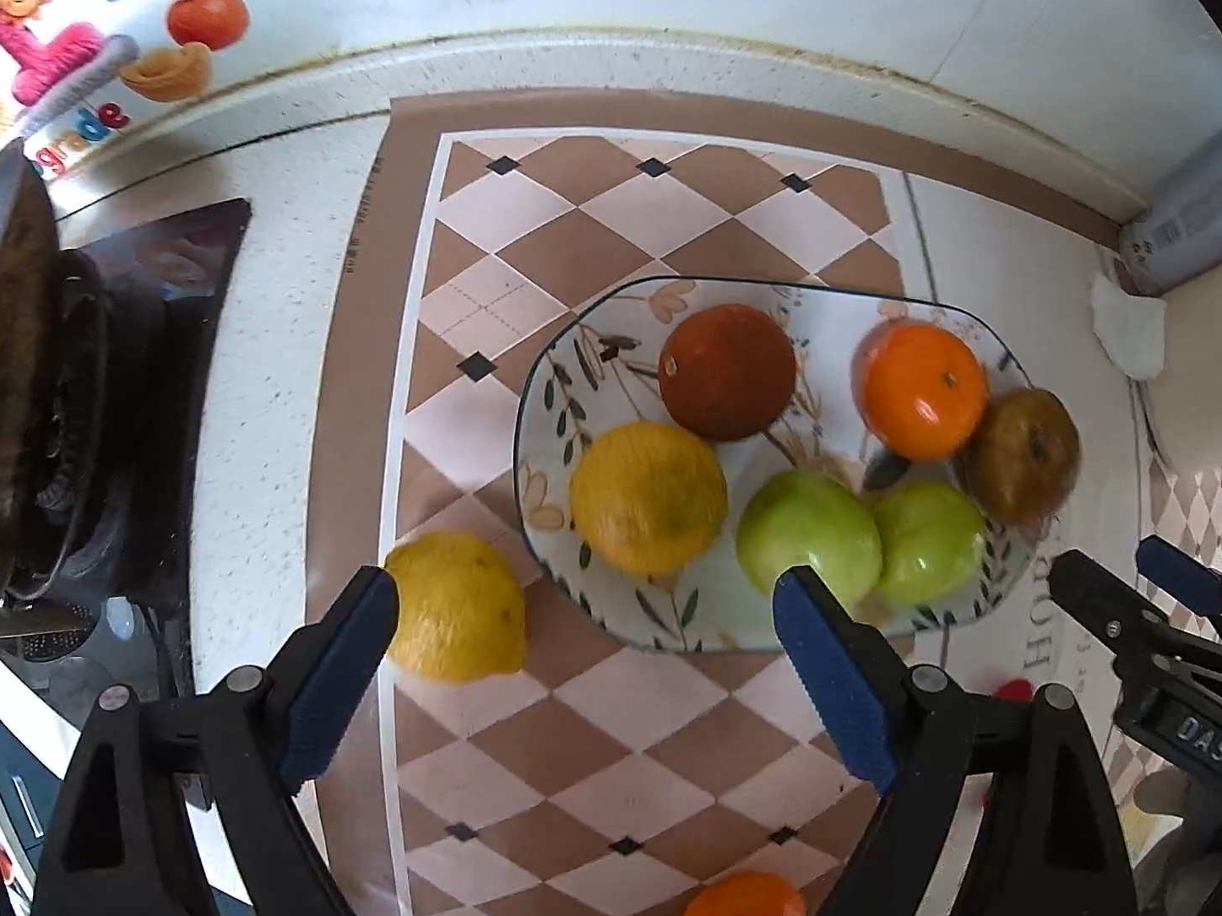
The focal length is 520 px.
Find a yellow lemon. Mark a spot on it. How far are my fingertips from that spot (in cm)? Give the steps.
Where the fingertips would meet: pixel (582, 560), depth: about 13.1 cm
Yellow lemon: pixel (646, 499), depth: about 17.1 cm
Ahead = object depth - fingertip depth = 17.1 - 13.1 = 4.0 cm
Right of the fingertips: about 2.1 cm
Down from the fingertips: about -1.0 cm
Total distance = sqrt(ahead^2 + right^2 + down^2) = sqrt(4.0^2 + 2.1^2 + (-1.0)^2) = 4.6 cm
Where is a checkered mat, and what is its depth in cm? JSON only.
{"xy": [545, 224], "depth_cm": 25.7}
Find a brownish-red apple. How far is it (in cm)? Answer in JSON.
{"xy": [1022, 452], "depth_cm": 16.7}
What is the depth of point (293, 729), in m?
0.062
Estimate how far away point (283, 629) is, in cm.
22.4
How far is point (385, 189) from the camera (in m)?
0.266
